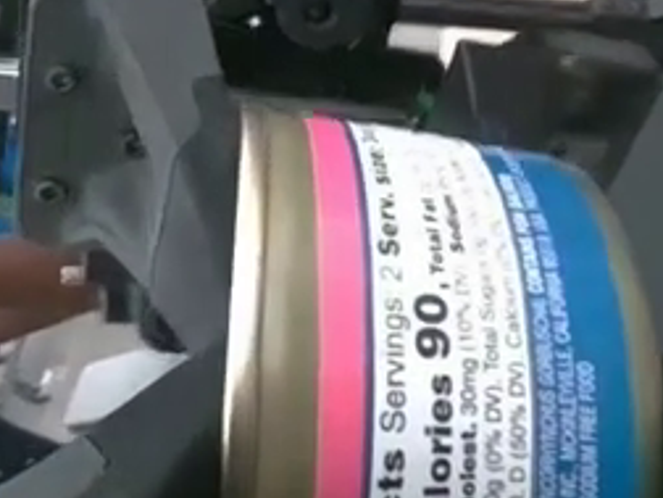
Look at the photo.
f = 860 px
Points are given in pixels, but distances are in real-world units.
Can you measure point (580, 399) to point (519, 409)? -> 0.7 centimetres
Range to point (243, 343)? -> 7.9 centimetres
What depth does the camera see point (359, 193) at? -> 8.7 centimetres
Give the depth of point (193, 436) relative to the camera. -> 7.5 centimetres
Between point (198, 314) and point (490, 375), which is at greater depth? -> point (198, 314)
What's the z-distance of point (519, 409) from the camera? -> 8.0 centimetres
